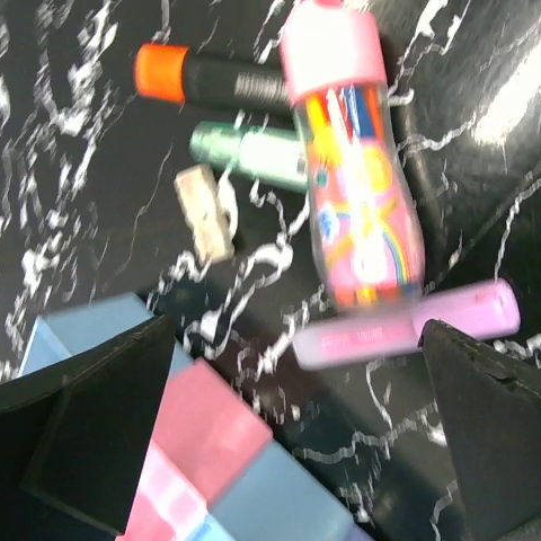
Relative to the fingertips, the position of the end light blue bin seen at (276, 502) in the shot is lower.
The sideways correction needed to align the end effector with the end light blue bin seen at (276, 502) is 0.014 m to the left.
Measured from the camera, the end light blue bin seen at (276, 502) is 0.252 m away.
